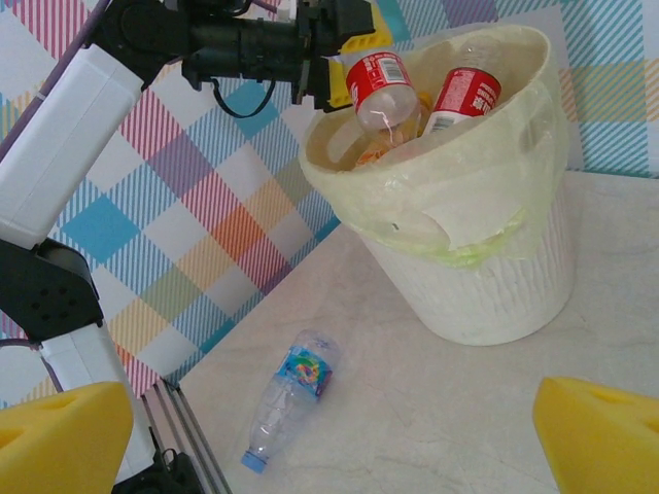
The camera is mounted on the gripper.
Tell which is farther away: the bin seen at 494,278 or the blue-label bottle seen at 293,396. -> The blue-label bottle.
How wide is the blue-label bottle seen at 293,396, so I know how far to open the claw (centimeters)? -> 6.6 centimeters.
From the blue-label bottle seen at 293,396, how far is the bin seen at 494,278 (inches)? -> 11.9 inches.
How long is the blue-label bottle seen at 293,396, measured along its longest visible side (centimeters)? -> 19.3 centimeters.
